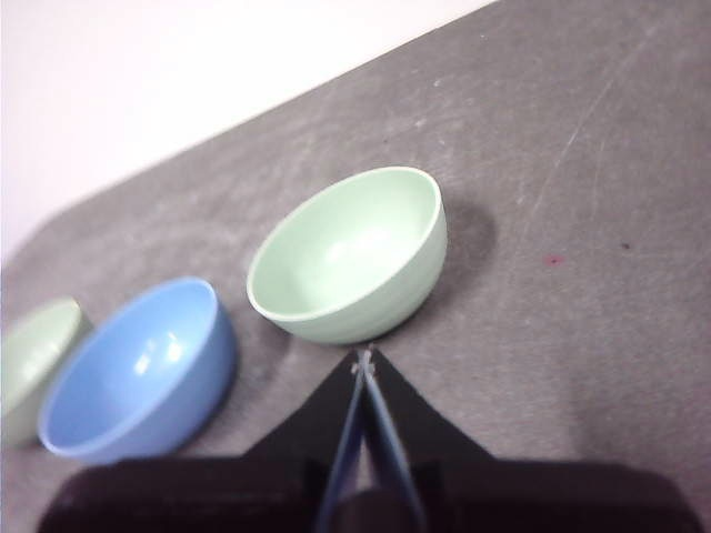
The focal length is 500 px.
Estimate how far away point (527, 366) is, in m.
0.249
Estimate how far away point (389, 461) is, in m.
0.089
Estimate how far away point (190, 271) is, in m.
0.519
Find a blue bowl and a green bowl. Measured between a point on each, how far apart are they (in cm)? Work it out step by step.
Blue bowl: at (138, 371), depth ≈ 38.8 cm
Green bowl: at (350, 257), depth ≈ 37.8 cm
Offset across the image ≈ 18.6 cm
Depth offset = 38.8 - 37.8 = 1.0 cm
Total distance = √(offset across the image² + depth offset²) = √(18.6² + 1.0²) = 18.6 cm
